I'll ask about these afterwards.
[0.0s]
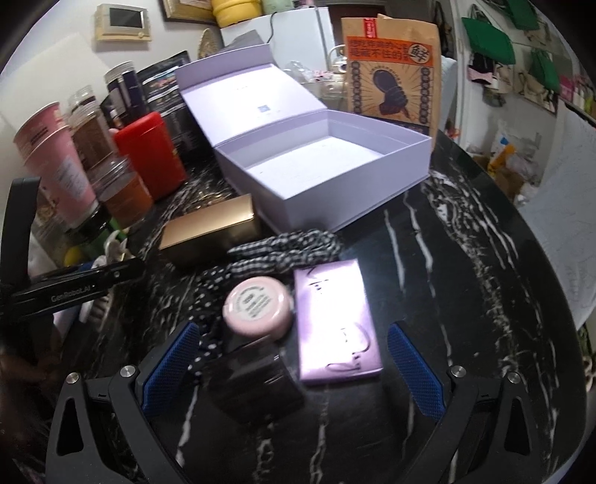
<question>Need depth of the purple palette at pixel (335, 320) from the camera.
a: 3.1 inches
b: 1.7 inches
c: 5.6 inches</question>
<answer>c</answer>
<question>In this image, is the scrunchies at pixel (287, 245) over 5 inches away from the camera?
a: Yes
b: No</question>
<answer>a</answer>
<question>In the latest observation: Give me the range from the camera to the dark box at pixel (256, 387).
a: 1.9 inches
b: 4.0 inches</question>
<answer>b</answer>
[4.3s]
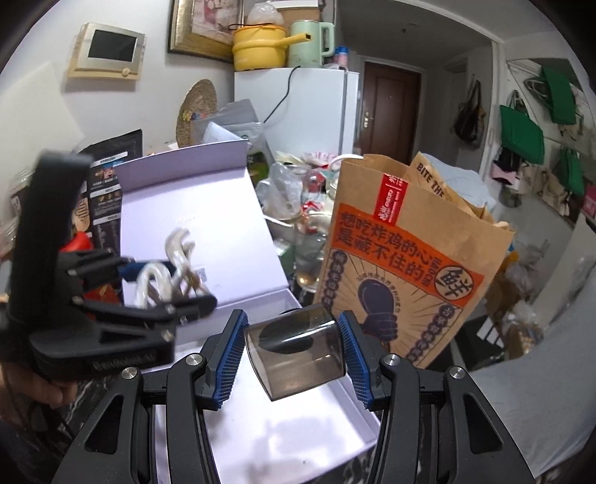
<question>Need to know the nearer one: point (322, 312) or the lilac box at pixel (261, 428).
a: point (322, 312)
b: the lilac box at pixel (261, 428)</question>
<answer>a</answer>
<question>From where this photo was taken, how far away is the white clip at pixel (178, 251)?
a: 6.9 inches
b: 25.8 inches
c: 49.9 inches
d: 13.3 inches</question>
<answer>a</answer>
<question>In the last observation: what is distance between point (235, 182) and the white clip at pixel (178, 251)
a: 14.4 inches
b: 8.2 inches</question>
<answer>b</answer>
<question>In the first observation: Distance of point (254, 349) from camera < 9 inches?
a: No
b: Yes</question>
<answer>b</answer>
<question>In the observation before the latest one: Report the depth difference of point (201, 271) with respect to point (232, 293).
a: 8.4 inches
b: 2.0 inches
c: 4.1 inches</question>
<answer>b</answer>
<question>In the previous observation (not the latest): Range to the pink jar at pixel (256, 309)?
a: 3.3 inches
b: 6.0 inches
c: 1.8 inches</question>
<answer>b</answer>
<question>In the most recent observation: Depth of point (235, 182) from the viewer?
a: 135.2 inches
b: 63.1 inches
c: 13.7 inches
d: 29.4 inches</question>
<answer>c</answer>
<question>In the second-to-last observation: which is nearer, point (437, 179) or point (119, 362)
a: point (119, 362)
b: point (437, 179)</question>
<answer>a</answer>
